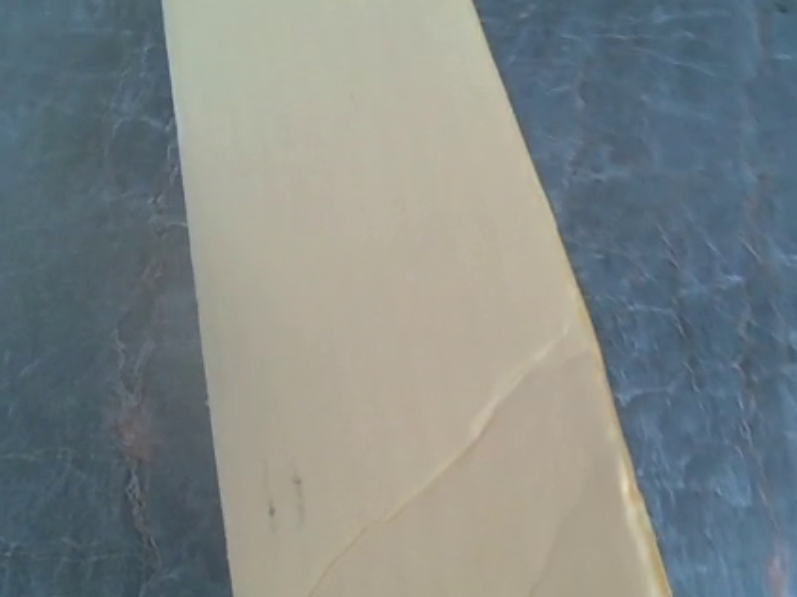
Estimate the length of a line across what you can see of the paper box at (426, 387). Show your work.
Actual size ≈ 3.7 cm
Opposite edges: (212, 412), (603, 367)
Size in the image = √((603 - 212)² + (412 - 367)²) = 394 px
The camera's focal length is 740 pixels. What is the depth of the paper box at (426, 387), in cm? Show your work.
Depth = focal length × actual size / size in the image = 740 × 3.7 / 394 = 6.9 cm
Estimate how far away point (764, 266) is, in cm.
21.2
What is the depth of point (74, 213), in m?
0.213
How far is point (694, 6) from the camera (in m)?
0.242
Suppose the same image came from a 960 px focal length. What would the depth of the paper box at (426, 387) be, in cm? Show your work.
Depth = focal length × actual size / size in the image = 960 × 3.7 / 394 = 9.0 cm
